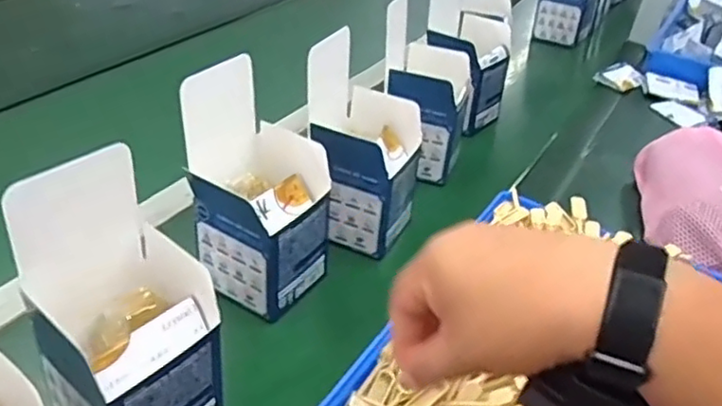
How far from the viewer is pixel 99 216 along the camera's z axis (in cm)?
39.3

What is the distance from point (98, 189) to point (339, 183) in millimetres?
234

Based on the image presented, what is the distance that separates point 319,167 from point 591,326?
11.53 inches

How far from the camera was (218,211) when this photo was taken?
1.619ft

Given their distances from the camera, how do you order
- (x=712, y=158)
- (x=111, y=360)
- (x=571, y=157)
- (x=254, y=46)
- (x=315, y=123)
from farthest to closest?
(x=254, y=46)
(x=571, y=157)
(x=712, y=158)
(x=315, y=123)
(x=111, y=360)

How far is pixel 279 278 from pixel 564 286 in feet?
0.885

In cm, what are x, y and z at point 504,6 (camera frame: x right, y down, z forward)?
(20.4, -27.9, 91.6)

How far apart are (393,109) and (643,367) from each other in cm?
38.3

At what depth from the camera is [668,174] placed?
679 mm

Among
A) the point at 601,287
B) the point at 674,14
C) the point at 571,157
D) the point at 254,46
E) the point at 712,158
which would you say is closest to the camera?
the point at 601,287

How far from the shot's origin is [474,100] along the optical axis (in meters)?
0.799

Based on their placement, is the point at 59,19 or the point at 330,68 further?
the point at 59,19

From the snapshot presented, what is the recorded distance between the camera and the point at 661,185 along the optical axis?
0.674 metres

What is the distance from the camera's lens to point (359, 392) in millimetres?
440

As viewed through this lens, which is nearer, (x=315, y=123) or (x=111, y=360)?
(x=111, y=360)

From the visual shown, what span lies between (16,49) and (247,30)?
0.319 metres

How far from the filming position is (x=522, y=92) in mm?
1184

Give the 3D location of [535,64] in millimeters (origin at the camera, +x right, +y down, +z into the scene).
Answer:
(316, -251, 1165)

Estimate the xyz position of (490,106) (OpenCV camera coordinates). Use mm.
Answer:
(167, -124, 835)

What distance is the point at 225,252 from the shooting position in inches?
20.27

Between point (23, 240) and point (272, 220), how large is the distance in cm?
19.6

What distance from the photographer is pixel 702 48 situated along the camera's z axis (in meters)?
0.968

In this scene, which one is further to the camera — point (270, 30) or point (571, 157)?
point (270, 30)
